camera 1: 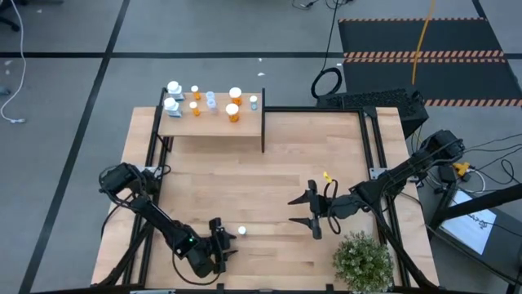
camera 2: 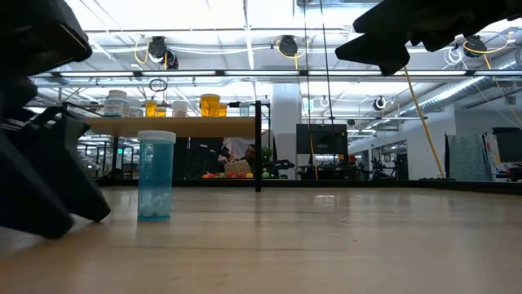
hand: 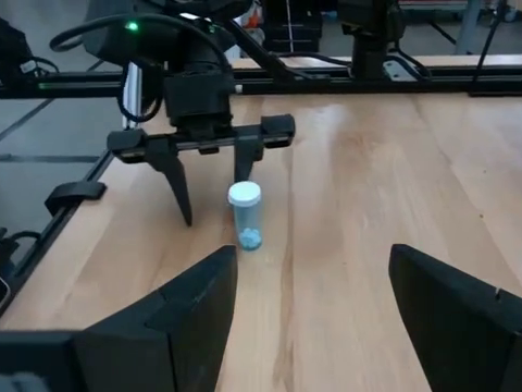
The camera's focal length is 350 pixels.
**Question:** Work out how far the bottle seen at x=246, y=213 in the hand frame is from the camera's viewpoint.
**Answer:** 296 mm.

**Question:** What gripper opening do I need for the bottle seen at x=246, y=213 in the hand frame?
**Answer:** 23 mm.

